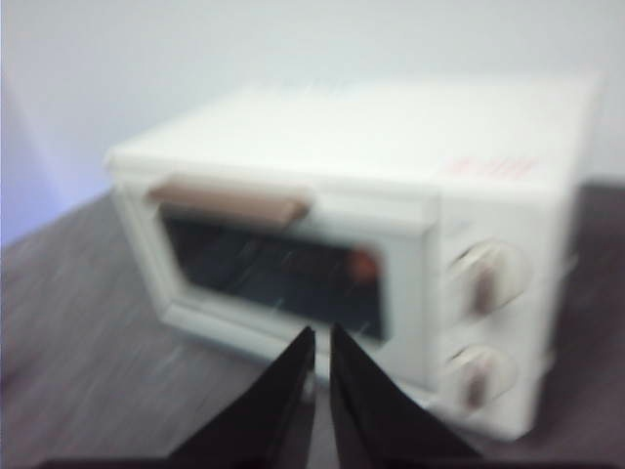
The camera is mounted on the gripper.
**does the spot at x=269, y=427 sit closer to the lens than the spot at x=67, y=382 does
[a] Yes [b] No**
[a] Yes

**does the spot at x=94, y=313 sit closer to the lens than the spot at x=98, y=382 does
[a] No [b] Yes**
[a] No

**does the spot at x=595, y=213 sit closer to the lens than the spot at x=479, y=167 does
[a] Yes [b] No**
[b] No

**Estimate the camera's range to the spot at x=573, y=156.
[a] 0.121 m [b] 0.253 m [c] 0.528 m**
[b] 0.253 m

